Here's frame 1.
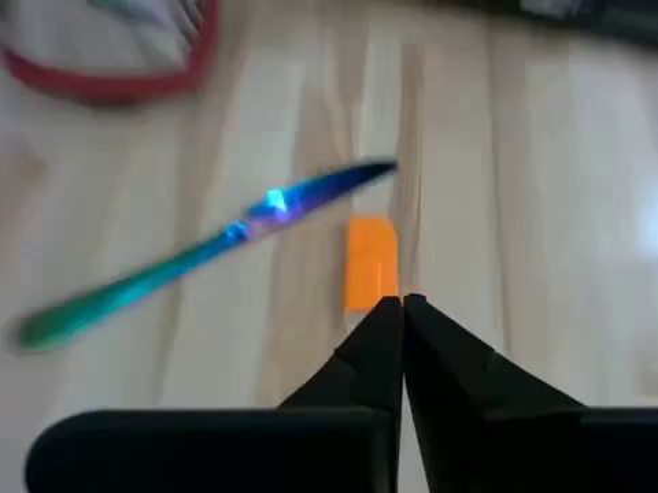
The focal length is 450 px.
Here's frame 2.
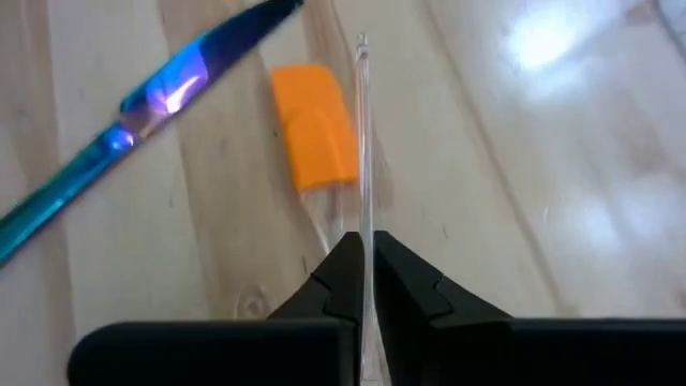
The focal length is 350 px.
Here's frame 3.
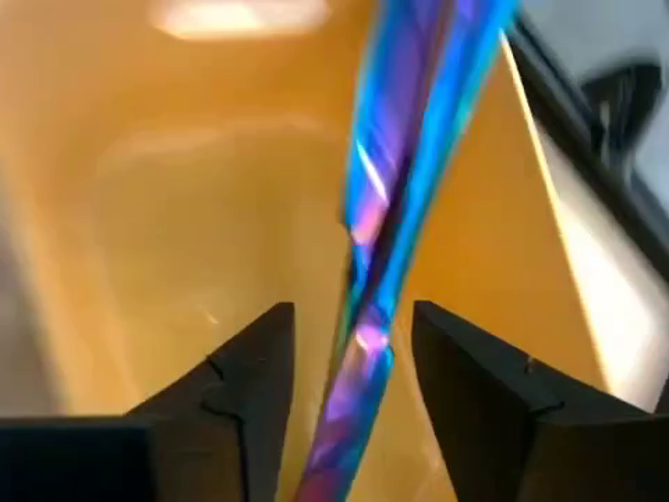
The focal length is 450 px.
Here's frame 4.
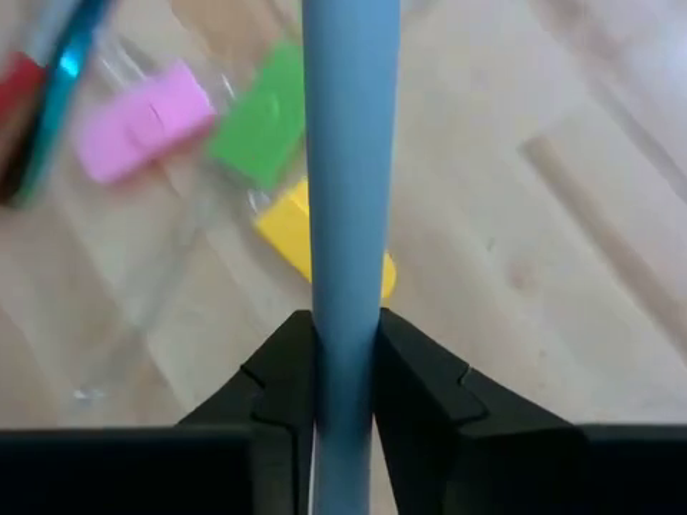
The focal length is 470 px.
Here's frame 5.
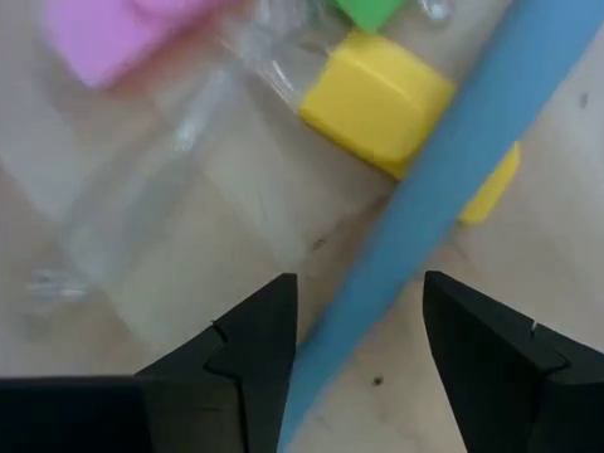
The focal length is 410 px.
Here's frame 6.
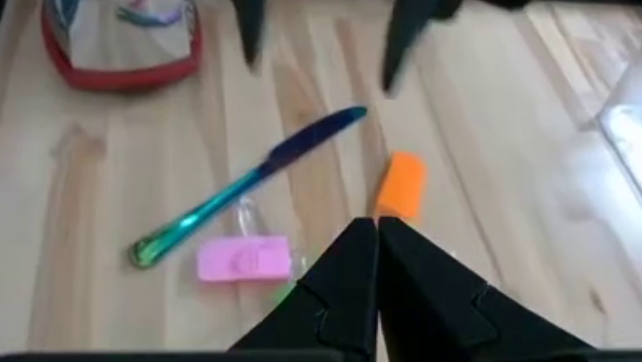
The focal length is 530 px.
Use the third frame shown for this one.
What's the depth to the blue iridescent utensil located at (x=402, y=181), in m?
0.099
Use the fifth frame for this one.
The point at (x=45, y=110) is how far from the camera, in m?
0.128
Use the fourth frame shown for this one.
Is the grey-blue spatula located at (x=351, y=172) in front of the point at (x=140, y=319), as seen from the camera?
Yep
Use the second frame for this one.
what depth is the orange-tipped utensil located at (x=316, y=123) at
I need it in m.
0.153
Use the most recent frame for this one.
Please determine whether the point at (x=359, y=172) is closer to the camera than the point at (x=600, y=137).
Yep
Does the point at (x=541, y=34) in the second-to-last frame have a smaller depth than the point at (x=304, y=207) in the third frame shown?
Yep
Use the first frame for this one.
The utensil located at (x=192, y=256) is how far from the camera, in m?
0.256
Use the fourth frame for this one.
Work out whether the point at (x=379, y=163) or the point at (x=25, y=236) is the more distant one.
point at (x=25, y=236)
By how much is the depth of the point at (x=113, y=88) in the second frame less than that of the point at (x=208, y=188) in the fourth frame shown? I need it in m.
0.052
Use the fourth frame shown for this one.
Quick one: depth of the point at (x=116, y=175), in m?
0.194
